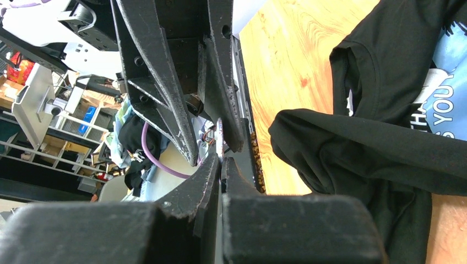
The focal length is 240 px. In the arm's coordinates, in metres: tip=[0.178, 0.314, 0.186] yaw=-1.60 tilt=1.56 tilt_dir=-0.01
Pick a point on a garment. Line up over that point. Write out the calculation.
Garment: pixel (359, 156)
Where the gripper would land: (221, 159)
Gap right in the image ≈ 0.040 m
Gap up in the image ≈ 0.036 m
Image right, in the arm's axes = (cos(yaw), sin(yaw)) = (cos(-1.60), sin(-1.60)) = (-0.029, -1.000)
Image up, in the arm's axes = (-sin(yaw), cos(yaw)) = (1.000, -0.029)
Move = gap right × image right + gap up × image up = 0.040 × (-0.029, -1.000) + 0.036 × (1.000, -0.029) = (0.035, -0.041) m
New position = tip + move = (0.178, 0.314) + (0.035, -0.041) = (0.213, 0.273) m
Length of the move = √(0.035² + (-0.041)²) = 0.054 m
Already lined up (within 0.02 m)? 0.054 ≥ 0.02, so no
